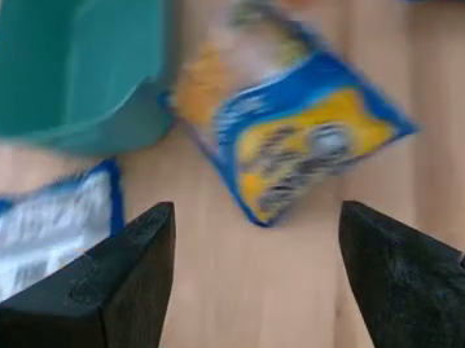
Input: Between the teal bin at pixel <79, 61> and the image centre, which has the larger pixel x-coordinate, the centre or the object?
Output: the centre
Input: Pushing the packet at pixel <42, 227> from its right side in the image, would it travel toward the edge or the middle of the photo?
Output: the edge
